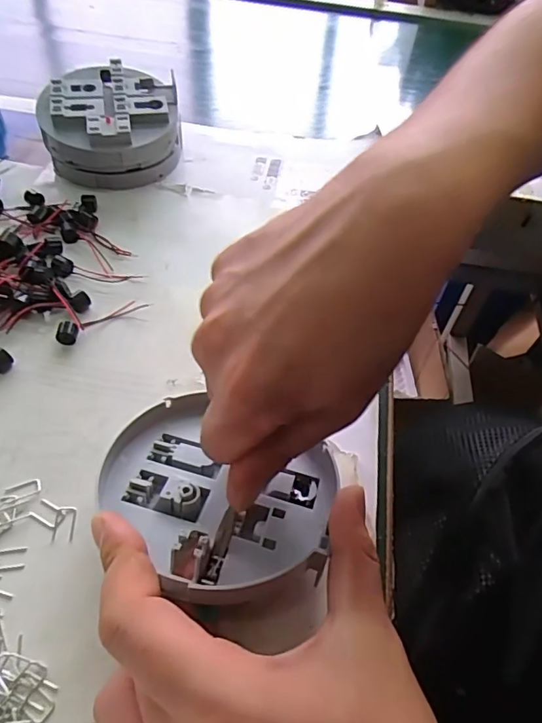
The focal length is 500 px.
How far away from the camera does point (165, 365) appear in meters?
0.30

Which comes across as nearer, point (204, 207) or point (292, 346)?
point (292, 346)

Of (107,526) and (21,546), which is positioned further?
(21,546)

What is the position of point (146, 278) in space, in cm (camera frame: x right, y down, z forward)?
(-8.3, -5.6, 33.8)

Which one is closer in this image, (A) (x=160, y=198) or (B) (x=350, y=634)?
(B) (x=350, y=634)

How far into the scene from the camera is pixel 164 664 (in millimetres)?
144

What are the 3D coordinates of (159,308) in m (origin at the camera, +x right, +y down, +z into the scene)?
(-0.072, -0.034, 0.323)

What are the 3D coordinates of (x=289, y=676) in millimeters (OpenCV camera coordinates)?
(5, 92, 148)

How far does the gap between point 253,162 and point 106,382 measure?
0.822 feet

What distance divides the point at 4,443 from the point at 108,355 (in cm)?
7.3

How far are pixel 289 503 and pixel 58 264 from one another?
0.730ft

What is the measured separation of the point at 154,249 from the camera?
0.36 meters

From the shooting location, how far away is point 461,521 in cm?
34.4

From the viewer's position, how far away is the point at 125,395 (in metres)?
0.28

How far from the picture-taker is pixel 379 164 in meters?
0.18

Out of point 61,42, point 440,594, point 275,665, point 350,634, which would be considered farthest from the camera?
point 61,42

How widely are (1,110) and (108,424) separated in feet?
1.21

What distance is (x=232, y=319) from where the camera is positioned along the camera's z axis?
183 mm

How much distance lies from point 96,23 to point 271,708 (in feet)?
3.26

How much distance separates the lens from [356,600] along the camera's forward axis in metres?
0.18

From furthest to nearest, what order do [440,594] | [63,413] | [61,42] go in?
[61,42]
[440,594]
[63,413]

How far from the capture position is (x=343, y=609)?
18.0 cm

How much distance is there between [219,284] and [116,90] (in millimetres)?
272
